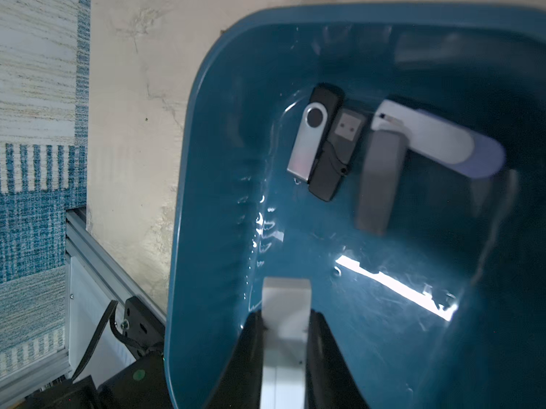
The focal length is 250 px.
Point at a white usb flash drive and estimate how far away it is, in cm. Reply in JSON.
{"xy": [286, 297], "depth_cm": 8.4}
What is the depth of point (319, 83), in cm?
15.3
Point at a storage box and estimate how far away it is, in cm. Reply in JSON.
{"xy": [205, 184], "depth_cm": 15.2}
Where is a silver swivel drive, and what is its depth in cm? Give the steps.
Pixel: (307, 142)
Opposite edges: (299, 127), (324, 137)
Apparent span = √((324 - 299)² + (137 - 127)²) = 27 px
Actual span ≈ 1.8 cm
Distance from the camera = focal length × actual span / apparent span = 250 × 1.8 / 27 = 16.7 cm
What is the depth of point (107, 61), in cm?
29.8
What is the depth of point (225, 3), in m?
0.193
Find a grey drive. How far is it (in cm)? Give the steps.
Pixel: (379, 184)
Opposite edges: (368, 232), (390, 131)
Apparent span = √((390 - 368)² + (232 - 131)²) = 103 px
Actual span ≈ 5.3 cm
Distance from the camera = focal length × actual span / apparent span = 250 × 5.3 / 103 = 12.9 cm
